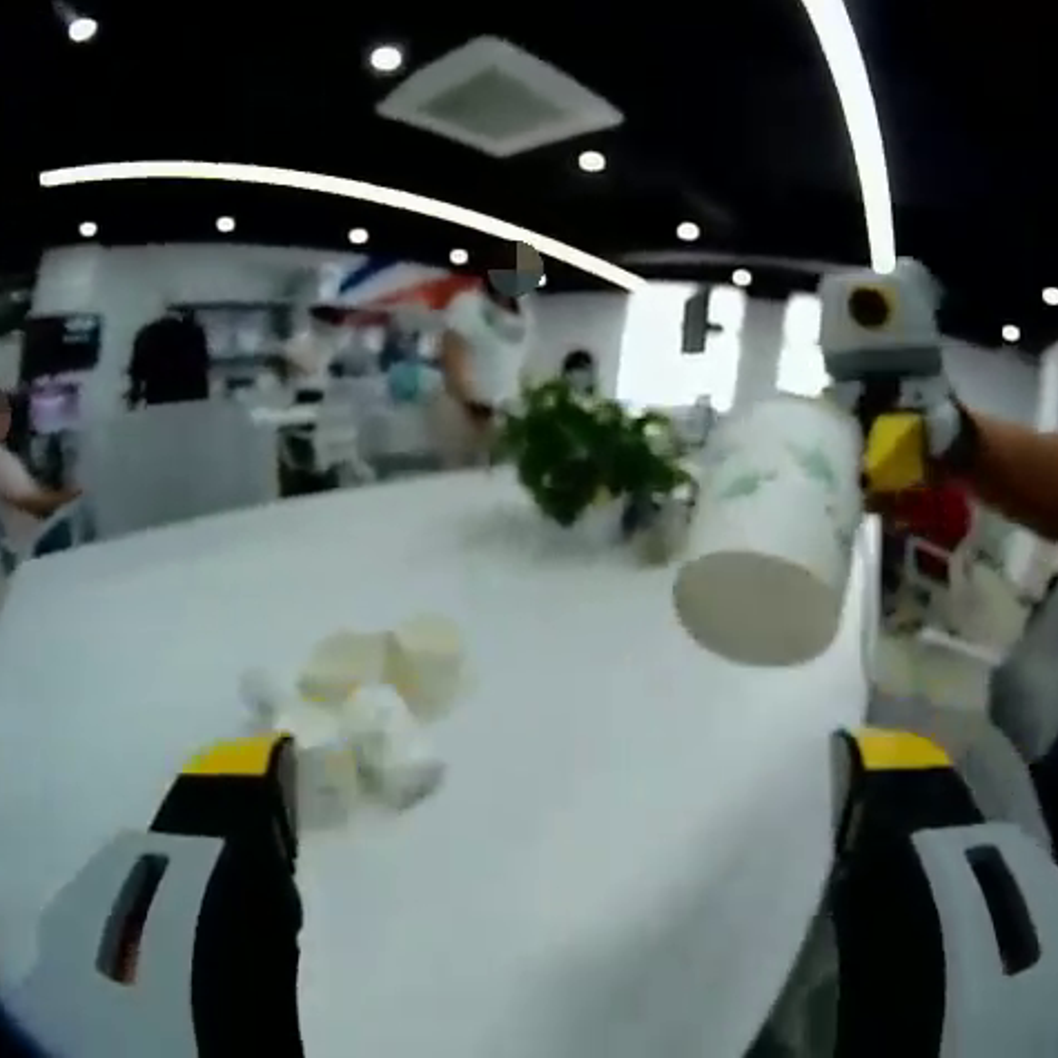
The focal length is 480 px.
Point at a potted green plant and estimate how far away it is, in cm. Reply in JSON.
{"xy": [584, 455], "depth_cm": 78.7}
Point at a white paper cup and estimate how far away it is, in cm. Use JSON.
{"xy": [758, 591], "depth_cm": 12.3}
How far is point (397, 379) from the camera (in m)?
4.432
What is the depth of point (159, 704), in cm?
34.9
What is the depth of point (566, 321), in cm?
613.1
